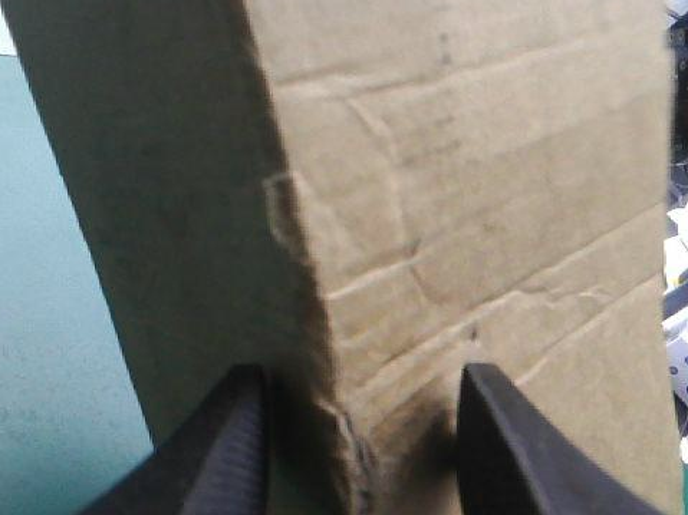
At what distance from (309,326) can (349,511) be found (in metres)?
0.034

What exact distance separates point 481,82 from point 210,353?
7.2 centimetres

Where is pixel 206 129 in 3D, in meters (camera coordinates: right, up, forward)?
(-0.021, 0.019, 0.106)

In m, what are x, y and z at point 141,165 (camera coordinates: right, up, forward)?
(-0.036, 0.017, 0.128)

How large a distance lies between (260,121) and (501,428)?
5.2 cm

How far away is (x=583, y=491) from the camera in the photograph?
7.9cm

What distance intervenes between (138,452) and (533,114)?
15.18 inches

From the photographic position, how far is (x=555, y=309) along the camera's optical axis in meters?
0.152

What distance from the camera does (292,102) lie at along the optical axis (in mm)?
97

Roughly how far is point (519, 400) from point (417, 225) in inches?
1.30

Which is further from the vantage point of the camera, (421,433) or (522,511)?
(421,433)

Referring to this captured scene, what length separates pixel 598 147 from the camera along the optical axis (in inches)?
6.10

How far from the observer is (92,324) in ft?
1.605

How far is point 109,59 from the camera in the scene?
0.122 meters

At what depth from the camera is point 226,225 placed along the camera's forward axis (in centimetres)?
11.2

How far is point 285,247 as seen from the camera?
0.102 metres

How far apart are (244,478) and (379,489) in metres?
0.030

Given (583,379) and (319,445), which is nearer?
(319,445)

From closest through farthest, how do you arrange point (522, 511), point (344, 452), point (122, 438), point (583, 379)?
point (522, 511)
point (344, 452)
point (583, 379)
point (122, 438)

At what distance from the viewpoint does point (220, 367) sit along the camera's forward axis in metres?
0.137

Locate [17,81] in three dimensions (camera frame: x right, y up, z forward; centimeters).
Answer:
(-26.6, 14.5, 58.8)

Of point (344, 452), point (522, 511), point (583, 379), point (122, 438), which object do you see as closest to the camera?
point (522, 511)

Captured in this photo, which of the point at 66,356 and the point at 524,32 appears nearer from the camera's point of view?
the point at 524,32
